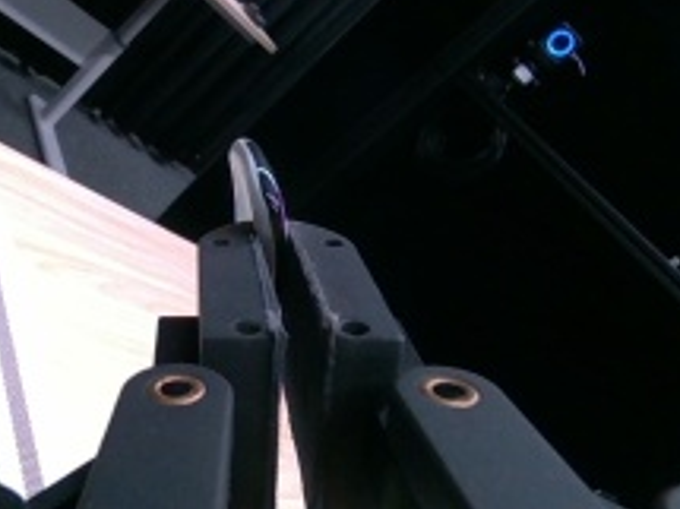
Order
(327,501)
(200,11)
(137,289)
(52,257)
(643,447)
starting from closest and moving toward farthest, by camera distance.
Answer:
(327,501) < (52,257) < (137,289) < (643,447) < (200,11)

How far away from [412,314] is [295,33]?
138.4 centimetres

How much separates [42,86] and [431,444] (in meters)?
2.587

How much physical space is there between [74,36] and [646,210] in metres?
1.604

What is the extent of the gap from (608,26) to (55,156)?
1.512 metres

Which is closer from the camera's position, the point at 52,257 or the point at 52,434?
the point at 52,434

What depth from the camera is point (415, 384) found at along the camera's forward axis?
0.244 feet

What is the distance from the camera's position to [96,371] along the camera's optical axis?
1.194ft

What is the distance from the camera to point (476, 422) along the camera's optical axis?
0.226ft

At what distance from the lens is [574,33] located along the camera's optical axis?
67.21 inches

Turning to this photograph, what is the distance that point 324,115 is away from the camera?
1.733m

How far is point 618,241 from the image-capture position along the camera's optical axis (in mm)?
1462

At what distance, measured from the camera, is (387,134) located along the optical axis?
1.768m

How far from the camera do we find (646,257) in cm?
142.5

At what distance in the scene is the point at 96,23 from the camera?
1.996 meters

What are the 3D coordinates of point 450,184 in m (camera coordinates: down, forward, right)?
(-0.172, 1.768, 0.262)

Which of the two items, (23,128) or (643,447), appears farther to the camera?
(23,128)

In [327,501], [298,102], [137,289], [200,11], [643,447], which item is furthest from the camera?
[200,11]

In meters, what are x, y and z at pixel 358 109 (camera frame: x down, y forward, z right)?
(-0.367, 1.759, 0.042)

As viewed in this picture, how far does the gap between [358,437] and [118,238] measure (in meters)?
0.444

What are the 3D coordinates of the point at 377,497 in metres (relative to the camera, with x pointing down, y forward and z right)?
(0.029, 0.083, 0.004)

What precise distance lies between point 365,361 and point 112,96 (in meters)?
2.639

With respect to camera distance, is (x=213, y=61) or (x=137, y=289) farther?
(x=213, y=61)
